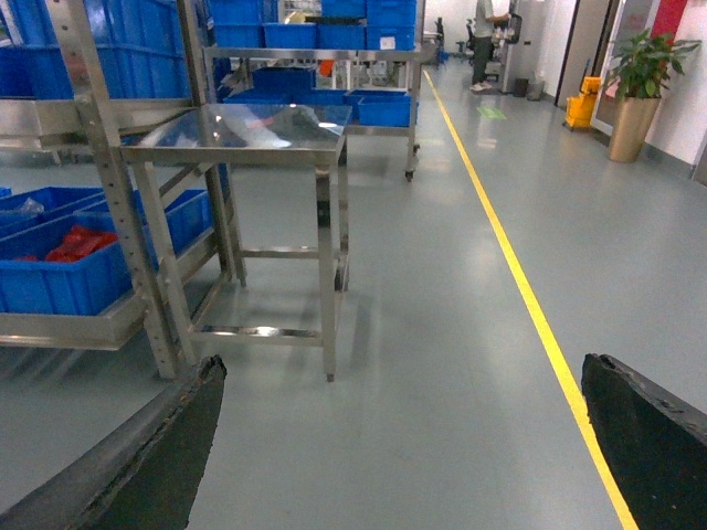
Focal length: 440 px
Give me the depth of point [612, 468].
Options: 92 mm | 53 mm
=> 92 mm
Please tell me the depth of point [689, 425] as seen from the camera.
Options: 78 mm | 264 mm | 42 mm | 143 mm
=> 78 mm
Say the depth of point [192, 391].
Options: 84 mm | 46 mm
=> 84 mm
